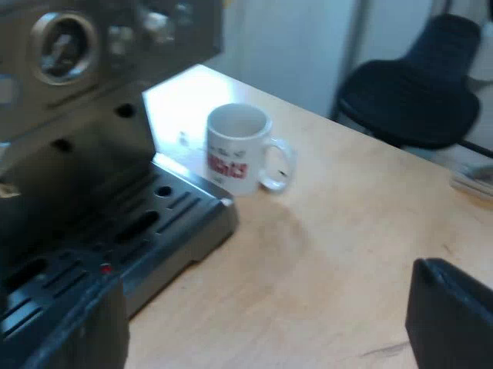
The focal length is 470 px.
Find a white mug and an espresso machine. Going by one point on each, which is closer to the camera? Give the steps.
White mug: at (240, 140), depth ~ 53.8 cm
Espresso machine: at (102, 224), depth ~ 47.8 cm
Compare the depths: 47.8 < 53.8
Closer to the camera: espresso machine
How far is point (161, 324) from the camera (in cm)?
46.2
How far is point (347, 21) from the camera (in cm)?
135.1
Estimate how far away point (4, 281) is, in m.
0.418
